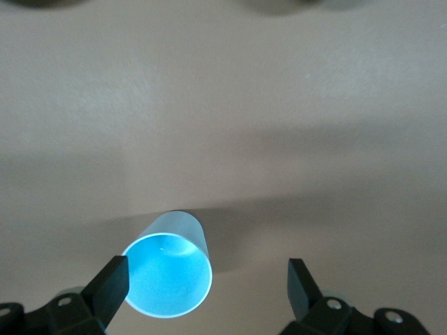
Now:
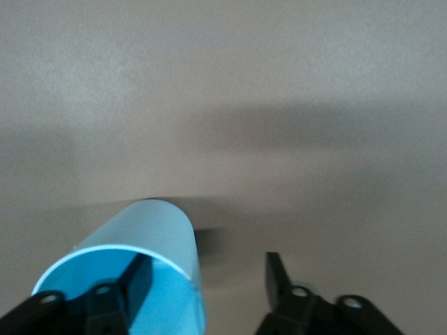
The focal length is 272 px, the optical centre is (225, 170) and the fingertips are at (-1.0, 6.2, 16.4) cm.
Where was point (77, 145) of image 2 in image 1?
[126, 165]
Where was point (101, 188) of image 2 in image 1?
[140, 201]
